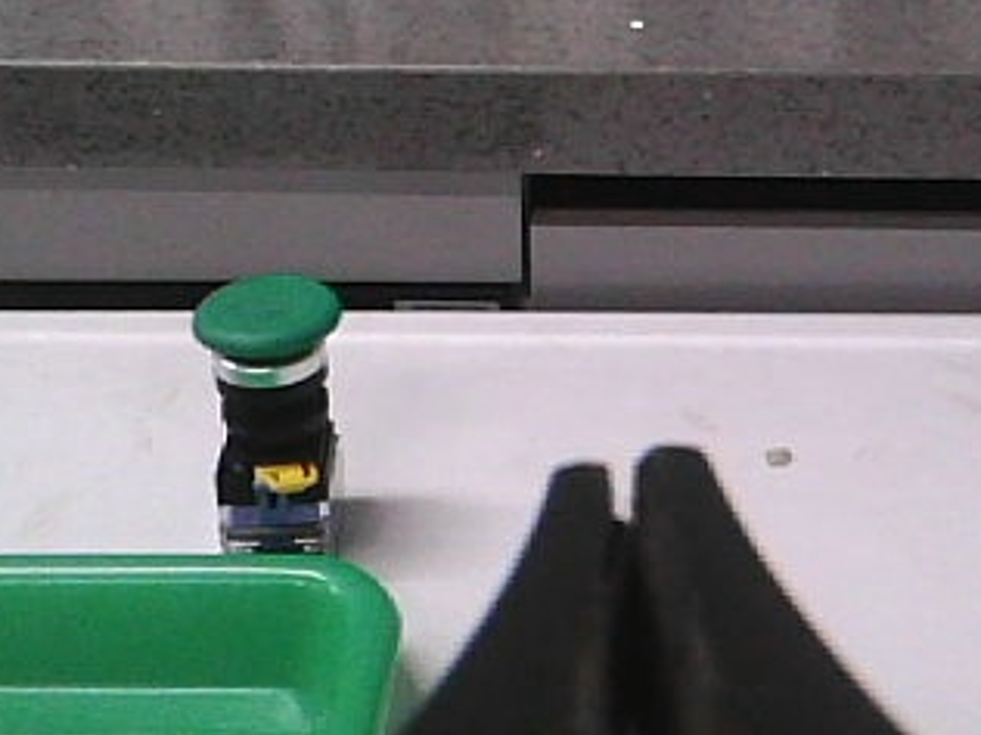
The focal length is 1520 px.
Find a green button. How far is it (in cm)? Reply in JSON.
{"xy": [262, 320], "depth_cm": 39.9}
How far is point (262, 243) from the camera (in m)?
0.563
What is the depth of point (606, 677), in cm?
8.2
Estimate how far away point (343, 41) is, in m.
0.546
